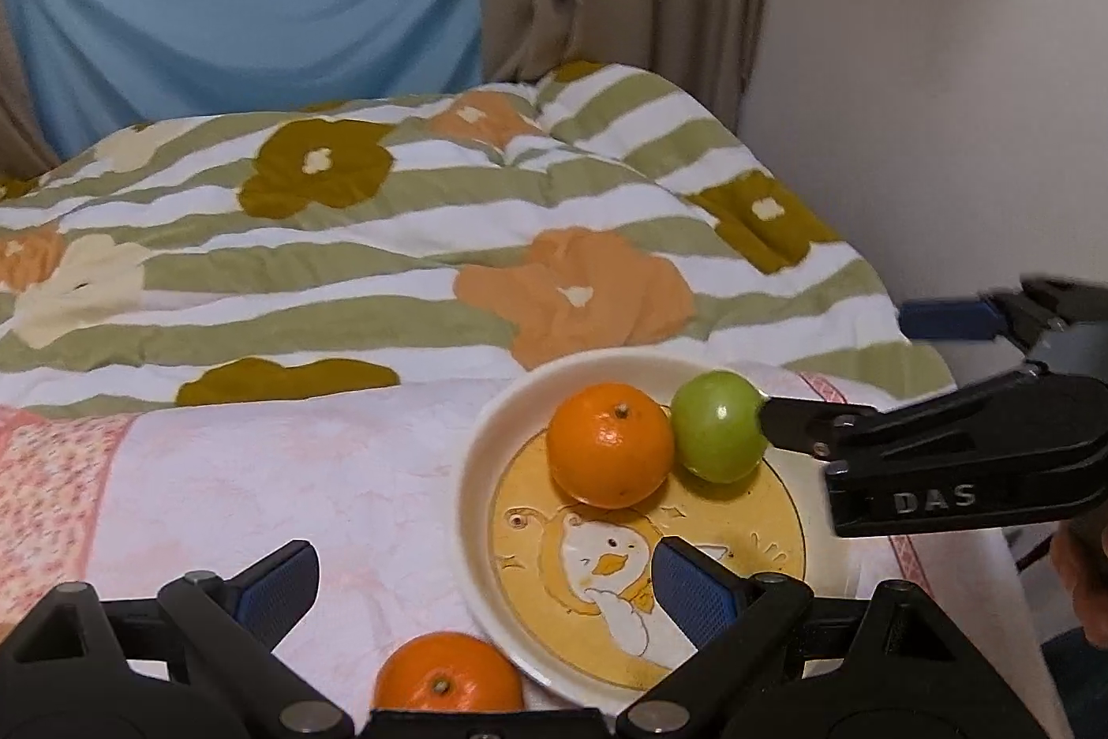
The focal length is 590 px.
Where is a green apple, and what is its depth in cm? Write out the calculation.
Pixel: (721, 444)
Edge pixels: (713, 371), (724, 483)
Size in the image = sqrt((724 - 713)^2 + (483 - 371)^2) = 113 px
Actual size: about 5.5 cm
Distance = focal length * actual size / size in the image = 590 * 5.5 / 113 = 28.7 cm
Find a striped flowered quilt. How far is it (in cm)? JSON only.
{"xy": [493, 230], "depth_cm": 74.3}
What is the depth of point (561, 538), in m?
0.277
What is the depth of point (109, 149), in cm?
97.2
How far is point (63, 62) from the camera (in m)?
0.983
